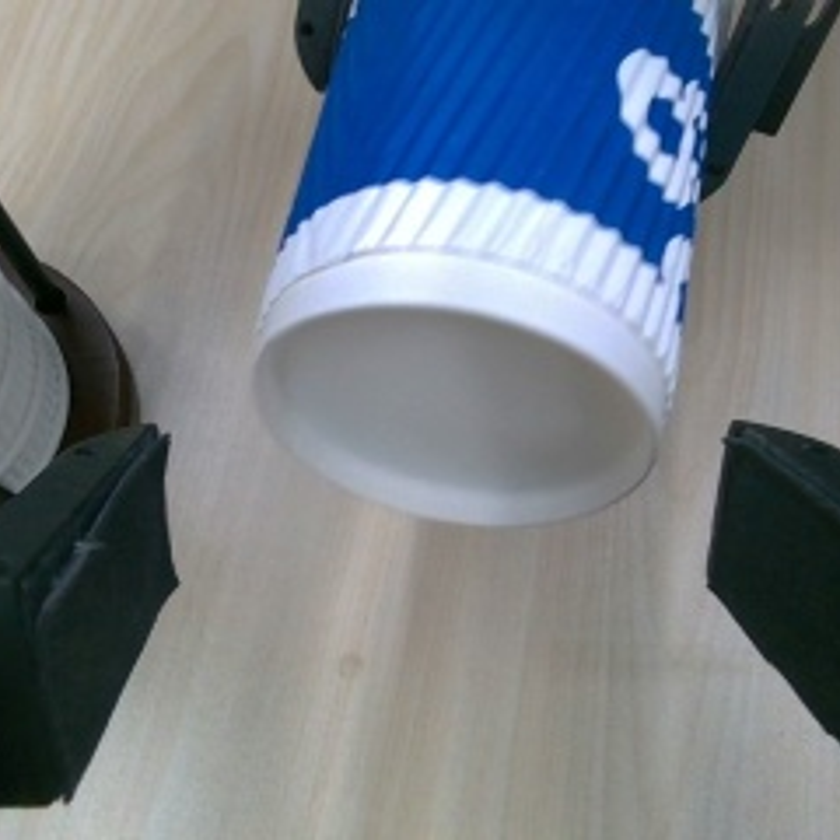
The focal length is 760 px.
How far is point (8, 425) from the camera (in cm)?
17.7
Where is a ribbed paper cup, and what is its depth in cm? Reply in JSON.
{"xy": [477, 288], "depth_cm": 8.4}
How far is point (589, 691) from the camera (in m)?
0.191
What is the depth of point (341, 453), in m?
0.117
